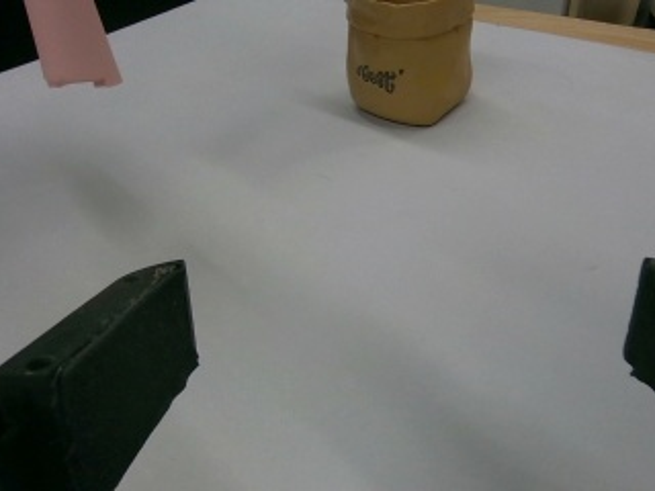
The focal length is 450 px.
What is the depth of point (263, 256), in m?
0.226
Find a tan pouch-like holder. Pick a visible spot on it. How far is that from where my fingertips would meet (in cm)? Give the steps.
Where the fingertips would meet: pixel (402, 271), depth ≈ 11.2 cm
Tan pouch-like holder: pixel (408, 35), depth ≈ 25.2 cm
Forward = object depth - fingertip depth = 25.2 - 11.2 = 14.0 cm
Right of the fingertips ≈ 1.4 cm
Down from the fingertips ≈ -12.6 cm
Distance = sqrt(forward^2 + right^2 + down^2) = sqrt(14.0^2 + 1.4^2 + (-12.6)^2) = 18.9 cm
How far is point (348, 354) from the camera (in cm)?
18.0
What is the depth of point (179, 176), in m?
0.288
